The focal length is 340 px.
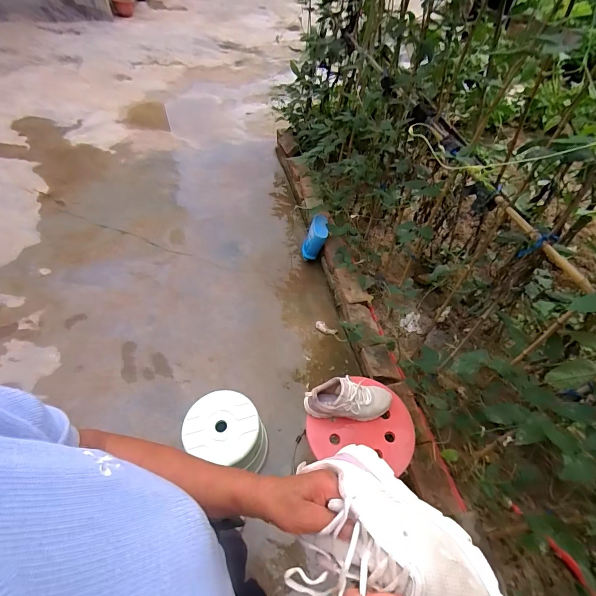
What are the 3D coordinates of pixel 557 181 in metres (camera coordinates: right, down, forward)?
(0.762, -0.341, 0.991)

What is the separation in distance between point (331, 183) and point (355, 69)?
0.60m

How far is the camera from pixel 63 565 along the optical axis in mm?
203

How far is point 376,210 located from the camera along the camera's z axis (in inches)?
62.60

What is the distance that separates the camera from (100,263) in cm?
183.1

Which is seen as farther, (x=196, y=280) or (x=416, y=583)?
(x=196, y=280)

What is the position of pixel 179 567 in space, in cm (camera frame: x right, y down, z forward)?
(-9.0, 20.5, 25.7)

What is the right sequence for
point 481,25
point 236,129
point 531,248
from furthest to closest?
point 236,129 → point 481,25 → point 531,248

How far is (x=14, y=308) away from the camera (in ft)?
5.35

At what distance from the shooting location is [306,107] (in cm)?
227.2

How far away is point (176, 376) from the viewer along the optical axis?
1.46m

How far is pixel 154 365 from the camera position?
1487mm

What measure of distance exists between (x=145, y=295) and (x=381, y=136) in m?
1.35

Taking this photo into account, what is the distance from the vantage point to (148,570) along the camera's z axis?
0.24 metres

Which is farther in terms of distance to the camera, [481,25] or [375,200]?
[375,200]

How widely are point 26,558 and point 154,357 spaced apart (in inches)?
55.56

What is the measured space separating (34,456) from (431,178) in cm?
129.8

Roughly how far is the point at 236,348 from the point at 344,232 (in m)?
0.80

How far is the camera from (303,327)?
1.65 m

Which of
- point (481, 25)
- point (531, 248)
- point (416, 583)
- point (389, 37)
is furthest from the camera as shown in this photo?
point (389, 37)

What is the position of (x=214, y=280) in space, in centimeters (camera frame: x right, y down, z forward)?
(-43.9, -9.2, 177.6)

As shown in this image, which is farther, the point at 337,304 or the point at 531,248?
the point at 337,304

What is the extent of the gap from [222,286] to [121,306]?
497mm
